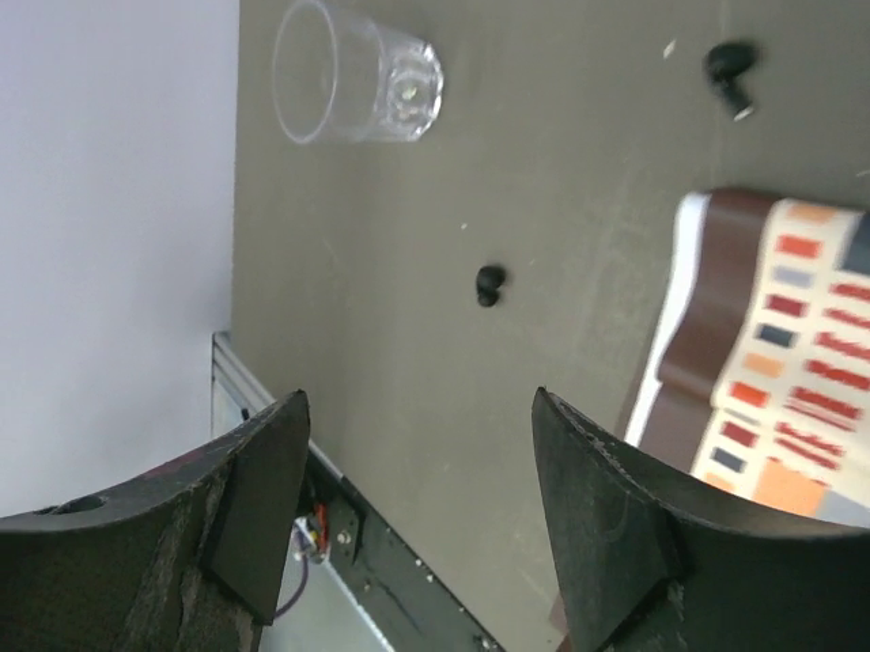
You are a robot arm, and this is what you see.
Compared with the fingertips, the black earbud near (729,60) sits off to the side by 13 centimeters to the right.
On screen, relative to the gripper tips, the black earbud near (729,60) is higher.
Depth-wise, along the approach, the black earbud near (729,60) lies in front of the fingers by 15 centimeters.
